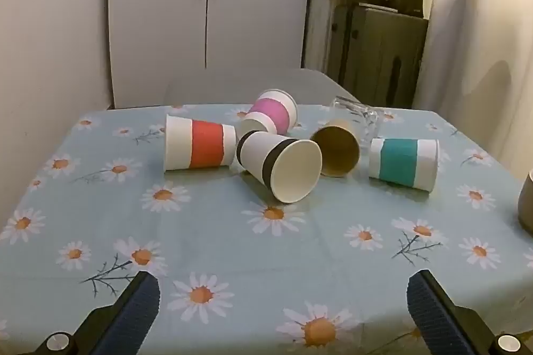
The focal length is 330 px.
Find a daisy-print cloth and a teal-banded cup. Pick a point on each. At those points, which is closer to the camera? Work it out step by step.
Daisy-print cloth: pixel (282, 308), depth ~ 25.7 cm
Teal-banded cup: pixel (403, 162), depth ~ 39.9 cm
Depths: 25.7 < 39.9
Closer to the camera: daisy-print cloth
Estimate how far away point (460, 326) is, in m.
0.08
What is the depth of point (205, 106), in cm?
60.9
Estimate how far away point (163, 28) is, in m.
1.39
